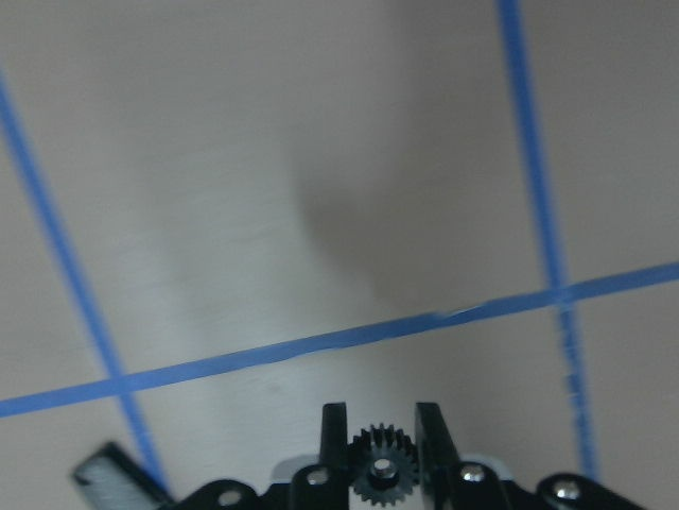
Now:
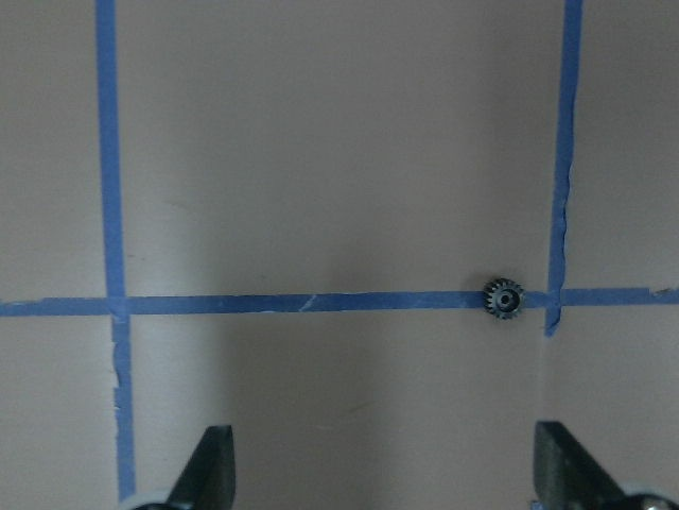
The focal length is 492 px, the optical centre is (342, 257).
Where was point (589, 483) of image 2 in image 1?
on the gripper
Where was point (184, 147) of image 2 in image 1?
[615, 114]
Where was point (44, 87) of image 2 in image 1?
[459, 80]
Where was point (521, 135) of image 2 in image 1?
out of view
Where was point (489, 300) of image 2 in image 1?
out of view
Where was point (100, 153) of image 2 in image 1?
[525, 140]
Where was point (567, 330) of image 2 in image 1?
out of view
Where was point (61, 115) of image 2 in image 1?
[479, 107]
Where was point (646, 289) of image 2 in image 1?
out of view
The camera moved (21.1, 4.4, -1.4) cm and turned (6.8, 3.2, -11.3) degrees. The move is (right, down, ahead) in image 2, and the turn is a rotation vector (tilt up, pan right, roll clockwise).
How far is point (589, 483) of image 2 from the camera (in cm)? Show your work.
In image 1: it moves with the camera, so can't triangulate
Depth by eye: about 11.2 cm
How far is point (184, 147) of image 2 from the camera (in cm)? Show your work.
In image 1: (615, 114)
Lens distortion: small
Corrected for the turn = (615, 114) rotated by (-6.8, -3.2, 11.3) degrees = (591, 229)
Parallax in x = 591 - 184 = 407 px
Pixels from centre = 591 - 342 = 249 px
Depth = (focal length * move right - pixels from centre * move ahead) / parallax = (492 * 21.1 - 249 * (-1.4)) / 407 = (10381.2 - (-348.6)) / 407 = 10729.8 / 407 = 26.4 cm
